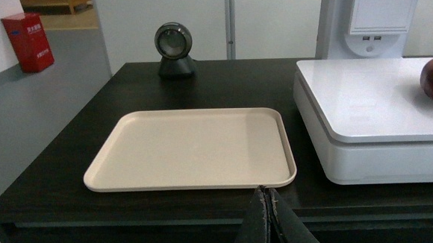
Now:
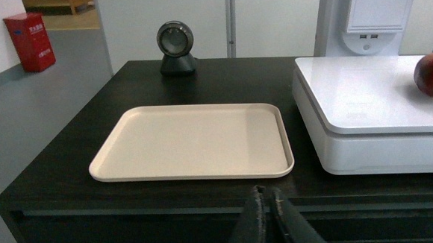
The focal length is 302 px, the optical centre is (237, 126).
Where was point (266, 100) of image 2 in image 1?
[267, 104]
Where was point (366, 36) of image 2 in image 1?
[369, 37]
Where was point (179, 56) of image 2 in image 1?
[177, 58]
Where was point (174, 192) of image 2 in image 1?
[172, 203]
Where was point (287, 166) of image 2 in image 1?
[290, 175]
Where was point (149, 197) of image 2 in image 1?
[146, 209]
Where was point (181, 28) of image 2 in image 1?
[180, 30]
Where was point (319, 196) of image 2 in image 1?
[322, 207]
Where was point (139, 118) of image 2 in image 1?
[136, 123]
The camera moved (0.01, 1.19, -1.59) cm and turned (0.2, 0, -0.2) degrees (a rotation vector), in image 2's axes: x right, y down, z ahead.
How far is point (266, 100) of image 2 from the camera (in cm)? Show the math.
In image 1: (267, 104)
Lens distortion: small
Without the rotation = (267, 104) rotated by (-0.2, 0, 0.2) degrees = (267, 105)
Parallax in y = 105 - 100 = 5 px, too small to triangulate
Depth by eye ~ 65.2 cm
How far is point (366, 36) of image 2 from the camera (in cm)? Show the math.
In image 1: (369, 37)
Lens distortion: small
Without the rotation = (369, 37) rotated by (-0.2, 0, 0.2) degrees = (369, 39)
Parallax in x = 369 - 366 = 3 px, too small to triangulate
Depth by eye ~ 65.5 cm
